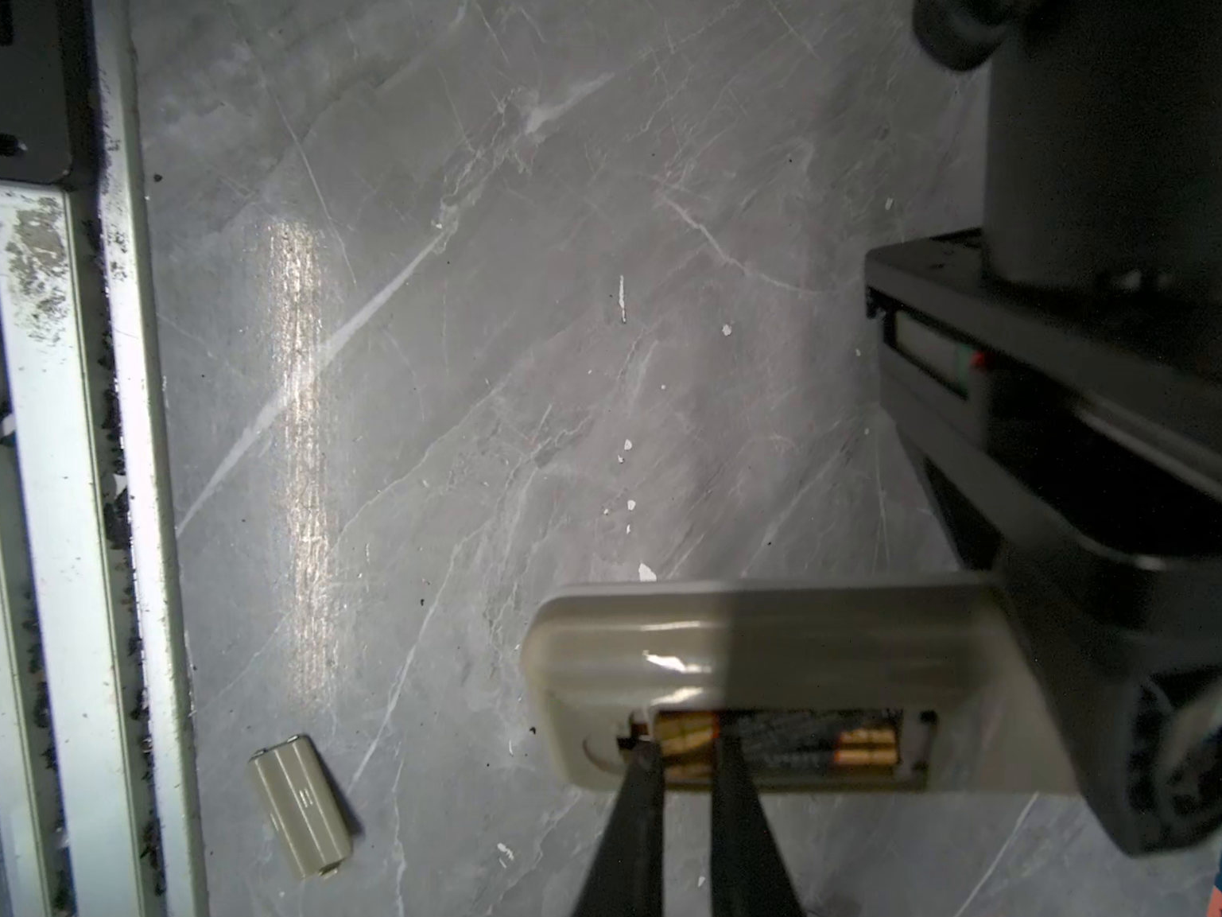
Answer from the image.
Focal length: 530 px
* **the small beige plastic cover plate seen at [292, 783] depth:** 23.4 cm
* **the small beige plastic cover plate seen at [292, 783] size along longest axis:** 6.3 cm
